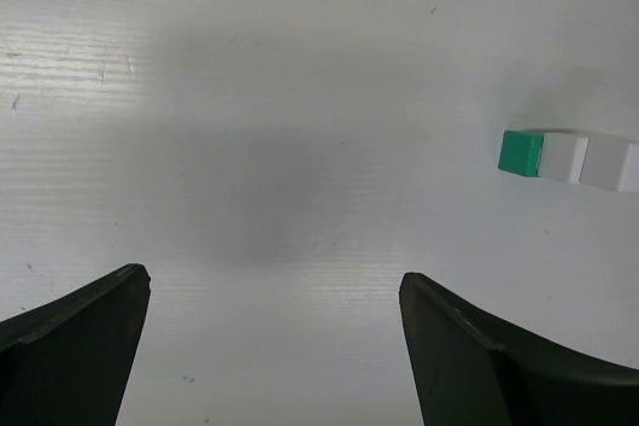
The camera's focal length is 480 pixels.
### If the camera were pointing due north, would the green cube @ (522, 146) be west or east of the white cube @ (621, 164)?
West

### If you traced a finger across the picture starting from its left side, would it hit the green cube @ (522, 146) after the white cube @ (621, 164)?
No

